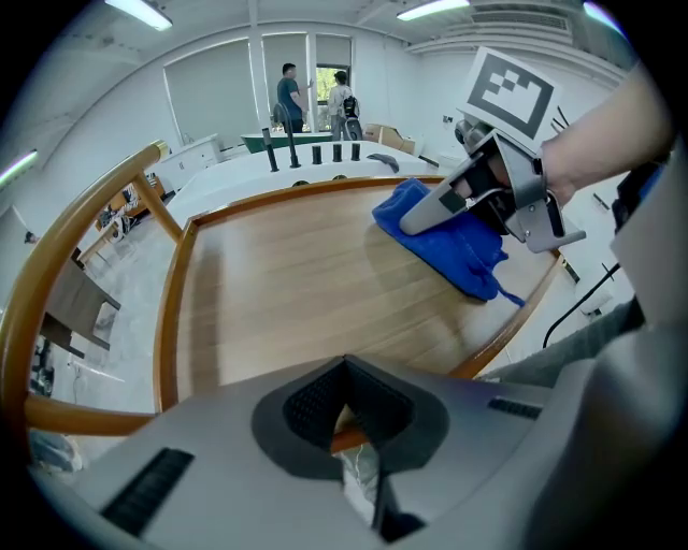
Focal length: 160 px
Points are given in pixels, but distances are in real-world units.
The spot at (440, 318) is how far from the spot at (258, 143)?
Roughly 99.0 inches
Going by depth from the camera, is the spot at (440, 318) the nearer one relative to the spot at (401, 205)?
Yes
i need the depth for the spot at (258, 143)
Roughly 61.7 inches
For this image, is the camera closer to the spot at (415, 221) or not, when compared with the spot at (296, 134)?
Yes
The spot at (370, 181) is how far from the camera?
Roughly 9.9 inches
